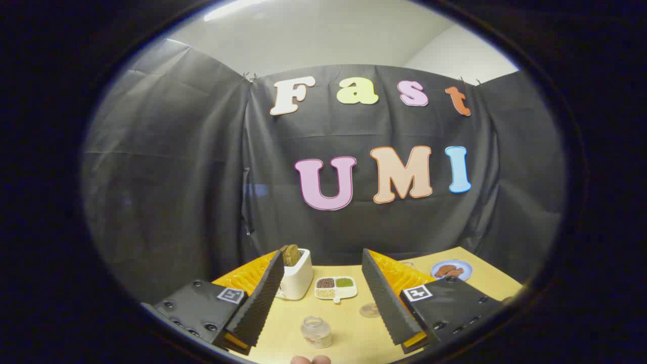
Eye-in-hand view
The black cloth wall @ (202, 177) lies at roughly 0.58 m from the camera.
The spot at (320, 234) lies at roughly 0.85 m from the camera.
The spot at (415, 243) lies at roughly 0.83 m from the camera.
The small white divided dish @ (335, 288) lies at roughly 0.53 m from the camera.
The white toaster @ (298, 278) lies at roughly 0.46 m from the camera.
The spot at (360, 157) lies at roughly 0.81 m from the camera.
